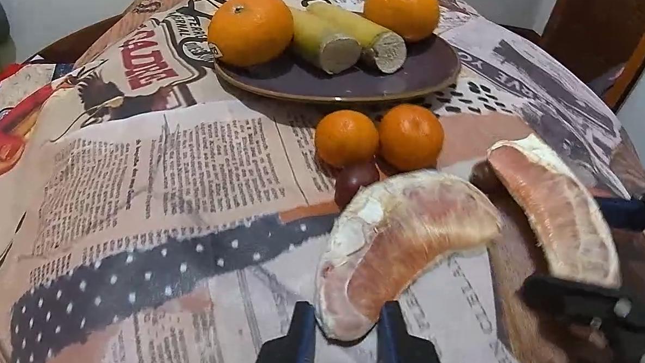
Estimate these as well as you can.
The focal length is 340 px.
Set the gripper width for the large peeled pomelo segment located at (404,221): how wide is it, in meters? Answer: Approx. 0.04 meters
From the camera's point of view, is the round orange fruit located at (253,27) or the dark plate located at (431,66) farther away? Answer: The dark plate
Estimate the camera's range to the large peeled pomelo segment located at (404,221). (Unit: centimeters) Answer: Approx. 14 centimeters
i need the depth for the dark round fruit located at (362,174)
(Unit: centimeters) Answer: Approx. 16 centimeters
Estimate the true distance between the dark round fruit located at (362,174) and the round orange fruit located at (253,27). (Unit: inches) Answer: Approx. 5 inches
